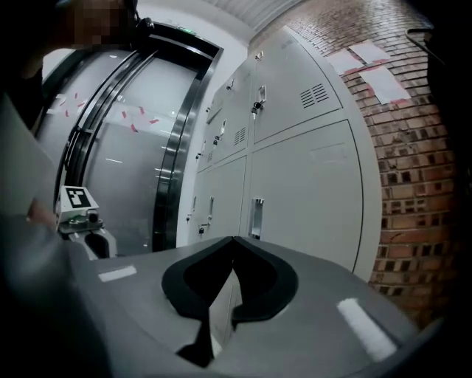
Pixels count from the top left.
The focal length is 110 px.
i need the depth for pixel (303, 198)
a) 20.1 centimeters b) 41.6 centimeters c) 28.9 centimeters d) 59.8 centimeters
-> a
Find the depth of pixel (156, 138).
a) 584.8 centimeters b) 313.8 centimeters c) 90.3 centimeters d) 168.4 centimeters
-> c
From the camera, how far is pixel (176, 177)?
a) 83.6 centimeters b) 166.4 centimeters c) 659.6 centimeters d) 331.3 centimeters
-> a
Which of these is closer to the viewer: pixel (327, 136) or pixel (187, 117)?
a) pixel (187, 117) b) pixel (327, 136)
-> b
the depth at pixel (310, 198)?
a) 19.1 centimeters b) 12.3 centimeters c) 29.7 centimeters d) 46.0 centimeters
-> a
